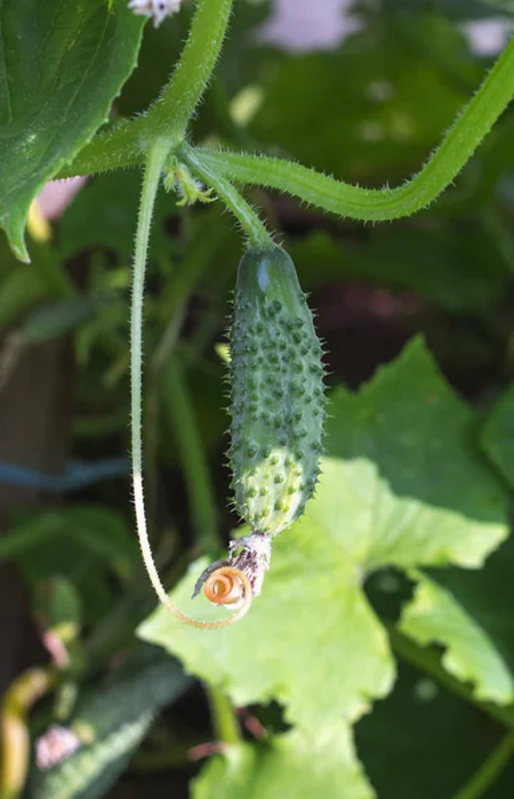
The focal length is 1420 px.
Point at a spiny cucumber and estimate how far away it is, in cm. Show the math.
Pixel: (274, 393)
Edge pixels: (272, 247), (274, 534)
Span in the image = sqrt((274 - 272)^2 + (534 - 247)^2) = 287 px
Real span ≈ 6.5 cm
Depth = focal length * real span / span in the image = 1420 * 6.5 / 287 = 32.2 cm
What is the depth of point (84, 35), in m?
0.33
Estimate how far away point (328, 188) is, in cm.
33.5
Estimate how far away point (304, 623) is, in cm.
44.0
